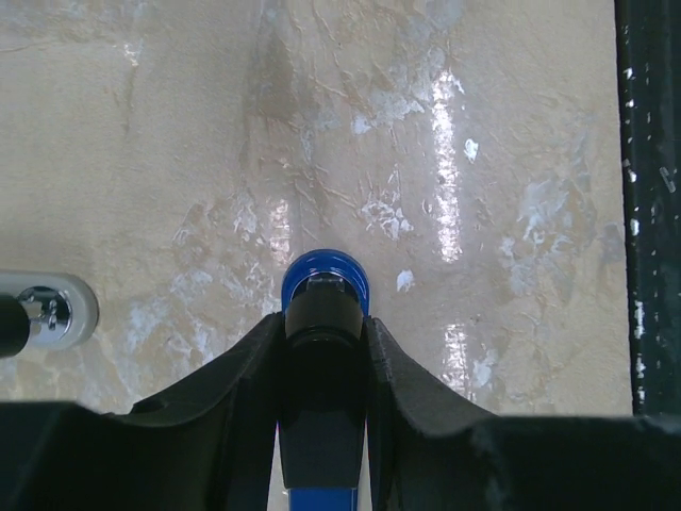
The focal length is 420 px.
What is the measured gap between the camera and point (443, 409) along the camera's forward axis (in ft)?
0.237

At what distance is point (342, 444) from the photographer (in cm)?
13.0

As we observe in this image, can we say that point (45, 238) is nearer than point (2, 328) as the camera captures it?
No

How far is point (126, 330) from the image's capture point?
0.674 feet

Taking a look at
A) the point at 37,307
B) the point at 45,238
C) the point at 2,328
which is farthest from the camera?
the point at 45,238

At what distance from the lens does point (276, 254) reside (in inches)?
7.96

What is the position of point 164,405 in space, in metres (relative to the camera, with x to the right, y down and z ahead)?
(-0.032, 0.026, 0.072)

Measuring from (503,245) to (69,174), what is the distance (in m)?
0.215

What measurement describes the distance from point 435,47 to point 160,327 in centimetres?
19.1

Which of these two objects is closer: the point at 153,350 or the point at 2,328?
the point at 2,328

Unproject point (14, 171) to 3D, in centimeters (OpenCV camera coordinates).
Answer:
(-16.4, -4.3, 20.2)

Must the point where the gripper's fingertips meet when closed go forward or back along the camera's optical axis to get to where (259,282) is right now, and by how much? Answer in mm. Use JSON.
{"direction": "forward", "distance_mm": 55}

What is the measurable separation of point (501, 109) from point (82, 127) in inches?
8.00

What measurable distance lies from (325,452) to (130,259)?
138mm

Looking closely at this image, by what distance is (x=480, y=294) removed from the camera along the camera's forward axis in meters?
0.202

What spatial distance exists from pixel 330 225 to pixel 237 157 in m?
0.055

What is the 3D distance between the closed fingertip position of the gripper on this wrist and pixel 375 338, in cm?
3.4

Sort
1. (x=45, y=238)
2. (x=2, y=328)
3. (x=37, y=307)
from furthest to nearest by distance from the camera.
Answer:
(x=45, y=238)
(x=37, y=307)
(x=2, y=328)

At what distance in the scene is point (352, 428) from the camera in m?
0.128

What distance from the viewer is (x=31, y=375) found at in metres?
0.208

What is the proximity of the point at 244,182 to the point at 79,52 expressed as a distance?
102 mm

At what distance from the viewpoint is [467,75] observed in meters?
0.196

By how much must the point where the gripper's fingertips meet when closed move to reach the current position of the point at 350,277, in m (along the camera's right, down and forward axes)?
(0.010, -0.017, 0.020)

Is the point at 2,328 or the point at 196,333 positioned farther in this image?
the point at 196,333

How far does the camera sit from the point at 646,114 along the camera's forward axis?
0.192 m

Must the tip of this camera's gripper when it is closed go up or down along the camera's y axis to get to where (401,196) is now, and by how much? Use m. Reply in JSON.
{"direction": "up", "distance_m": 0.054}

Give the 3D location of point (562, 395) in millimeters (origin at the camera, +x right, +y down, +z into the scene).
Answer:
(107, 68, 204)
